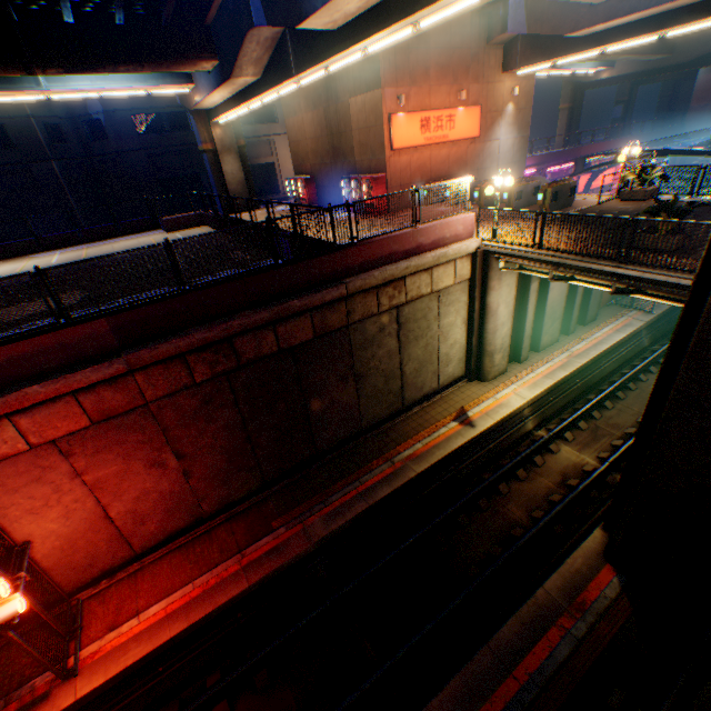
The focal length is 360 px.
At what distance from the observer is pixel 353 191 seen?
2125 cm

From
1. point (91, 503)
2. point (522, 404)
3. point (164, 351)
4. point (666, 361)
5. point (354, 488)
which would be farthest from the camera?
point (522, 404)

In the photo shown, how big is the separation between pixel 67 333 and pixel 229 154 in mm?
24034

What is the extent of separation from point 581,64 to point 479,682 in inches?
2046

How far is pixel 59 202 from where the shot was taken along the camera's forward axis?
30.8 metres

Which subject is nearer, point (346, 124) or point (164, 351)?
point (164, 351)

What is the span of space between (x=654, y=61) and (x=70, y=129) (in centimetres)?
5745

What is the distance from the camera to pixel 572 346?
1770 centimetres

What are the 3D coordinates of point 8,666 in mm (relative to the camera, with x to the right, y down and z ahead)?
(-8430, 7540, 8633)

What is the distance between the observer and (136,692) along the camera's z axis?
8.52m

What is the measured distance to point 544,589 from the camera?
867 centimetres

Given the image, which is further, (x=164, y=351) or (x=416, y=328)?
(x=416, y=328)

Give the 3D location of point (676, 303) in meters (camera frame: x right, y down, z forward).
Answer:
(9.49, -1.53, 10.53)

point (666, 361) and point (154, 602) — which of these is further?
point (154, 602)

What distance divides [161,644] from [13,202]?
121 ft

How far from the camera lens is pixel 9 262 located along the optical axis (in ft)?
70.4

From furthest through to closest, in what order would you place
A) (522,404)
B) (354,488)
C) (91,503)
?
(522,404) → (354,488) → (91,503)

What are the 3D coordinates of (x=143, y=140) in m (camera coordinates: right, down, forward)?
(-19.22, -19.52, 32.28)

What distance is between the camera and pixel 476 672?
7496 mm

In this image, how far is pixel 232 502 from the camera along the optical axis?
1165 centimetres

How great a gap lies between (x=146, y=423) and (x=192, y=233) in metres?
17.3

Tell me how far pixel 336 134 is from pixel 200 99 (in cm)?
801

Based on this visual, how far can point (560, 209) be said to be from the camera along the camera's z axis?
16.0m
